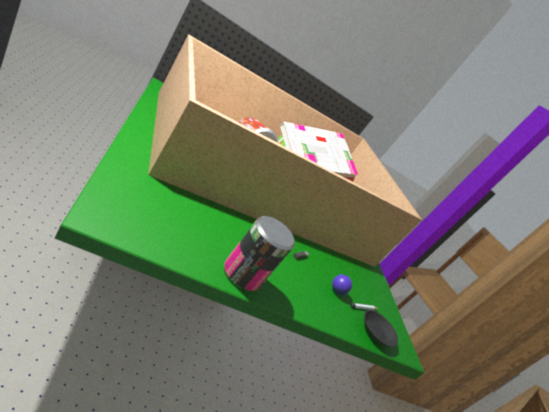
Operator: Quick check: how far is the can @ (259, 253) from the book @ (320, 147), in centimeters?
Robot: About 39.8 centimetres, straight-line.
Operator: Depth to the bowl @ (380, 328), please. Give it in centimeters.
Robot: Roughly 82.7 centimetres.
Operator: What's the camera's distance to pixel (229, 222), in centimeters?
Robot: I'd estimate 80.7 centimetres.
